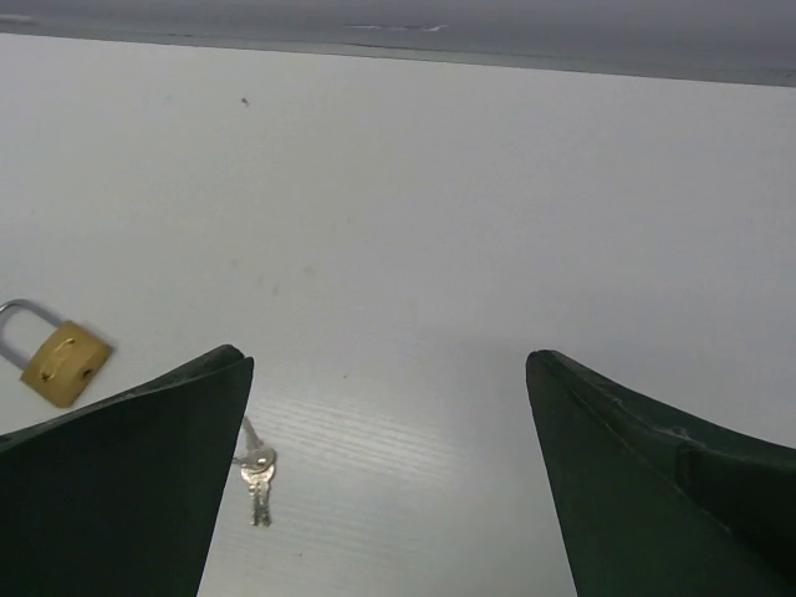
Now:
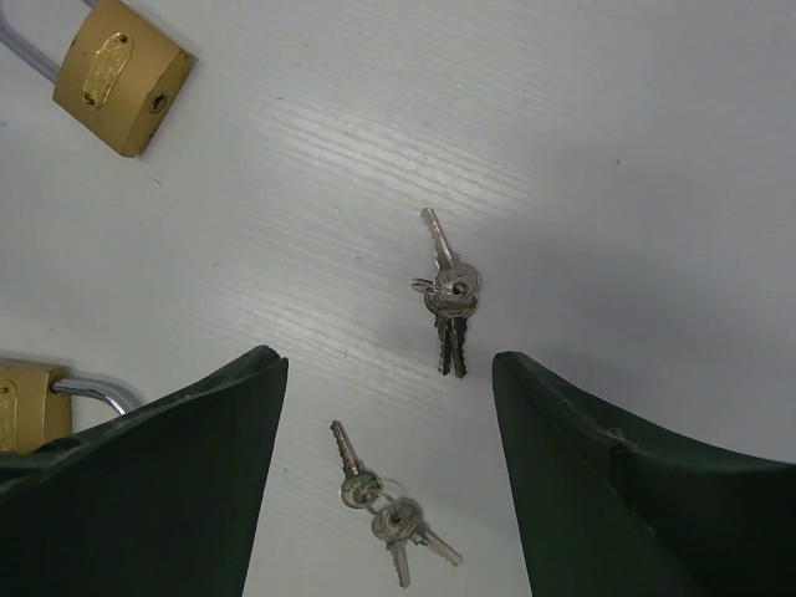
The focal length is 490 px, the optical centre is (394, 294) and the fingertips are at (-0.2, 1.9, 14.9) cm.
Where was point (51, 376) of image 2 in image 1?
out of view
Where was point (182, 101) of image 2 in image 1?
[102, 373]
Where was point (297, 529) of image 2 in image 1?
out of view
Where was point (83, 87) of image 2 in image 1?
[41, 370]
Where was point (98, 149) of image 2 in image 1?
[42, 408]
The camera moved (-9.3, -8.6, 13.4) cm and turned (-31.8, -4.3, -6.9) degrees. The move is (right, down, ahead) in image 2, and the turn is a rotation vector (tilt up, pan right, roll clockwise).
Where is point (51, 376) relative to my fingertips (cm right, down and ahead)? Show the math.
Match in image 1: out of view, so can't triangulate
Depth ≈ 24.9 cm
Right of the camera ≈ -17.7 cm
Down from the camera ≈ 4.2 cm
From the fingertips = (right, down, depth) - fingertips = (-17.7, 4.2, 24.9) - (-0.2, 1.9, 14.9) = (-17.5, 2.3, 10.0) cm
Between the fingers? no
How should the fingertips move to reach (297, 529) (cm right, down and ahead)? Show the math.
Match in image 1: out of view, so can't triangulate
Depth ≈ 24.6 cm
Right of the camera = (x - centre x) * depth / focal length = (297 - 394) * 24.6 / 490 = -4.9 cm
Down from the camera = (y - centre y) * depth / focal length = (529 - 294) * 24.6 / 490 = 11.8 cm
From the fingertips = (right, down, depth) - fingertips = (-4.9, 11.8, 24.6) - (-0.2, 1.9, 14.9) = (-4.7, 9.9, 9.7) cm
Between the fingers? no
